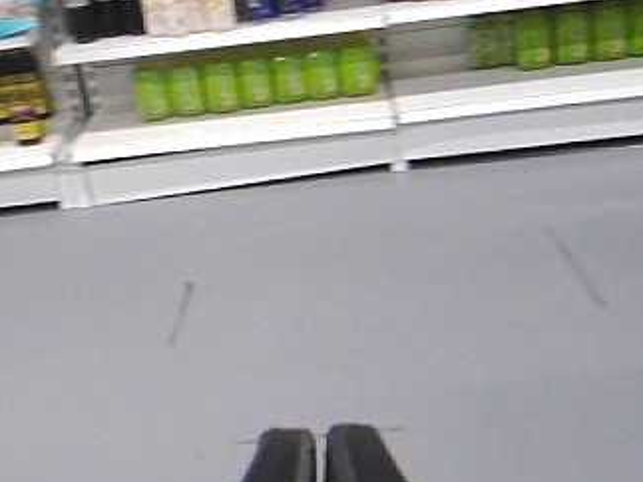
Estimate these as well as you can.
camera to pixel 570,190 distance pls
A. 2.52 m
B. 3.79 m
A
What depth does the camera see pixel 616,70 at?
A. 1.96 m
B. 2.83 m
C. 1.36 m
B
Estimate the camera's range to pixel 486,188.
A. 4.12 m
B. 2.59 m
B
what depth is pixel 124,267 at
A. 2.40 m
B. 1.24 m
A
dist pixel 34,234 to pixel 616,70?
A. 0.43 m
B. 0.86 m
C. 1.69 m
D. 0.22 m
C
